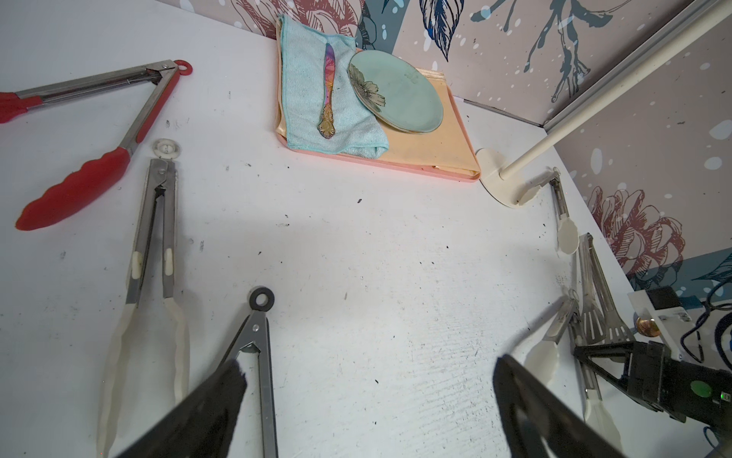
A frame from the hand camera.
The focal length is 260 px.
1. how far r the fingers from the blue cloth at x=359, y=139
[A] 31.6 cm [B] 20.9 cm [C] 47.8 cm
A
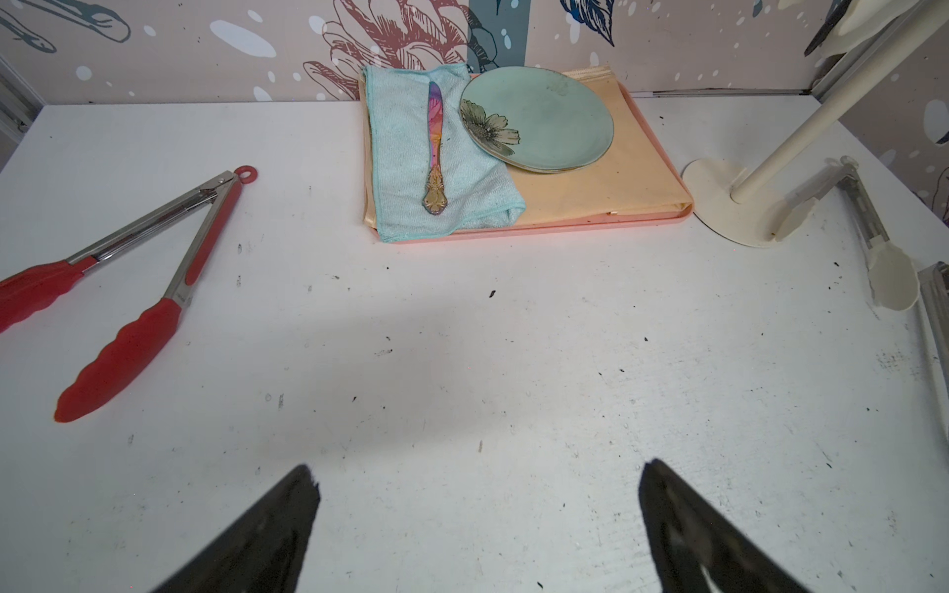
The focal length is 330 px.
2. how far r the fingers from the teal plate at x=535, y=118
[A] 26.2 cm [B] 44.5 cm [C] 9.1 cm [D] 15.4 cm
B
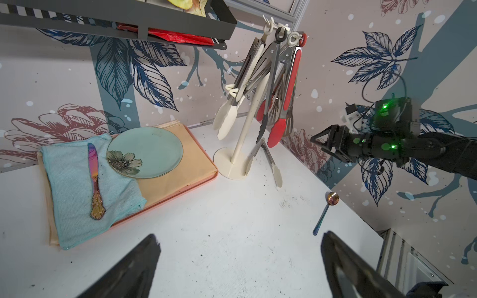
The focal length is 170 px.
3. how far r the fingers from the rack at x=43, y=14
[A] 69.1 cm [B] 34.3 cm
B
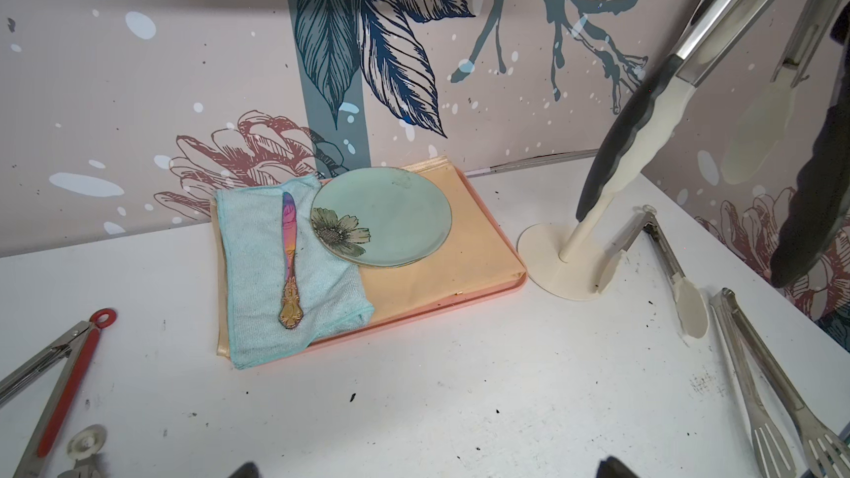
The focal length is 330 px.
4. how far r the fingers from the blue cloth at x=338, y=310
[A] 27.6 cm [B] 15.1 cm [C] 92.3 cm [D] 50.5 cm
A
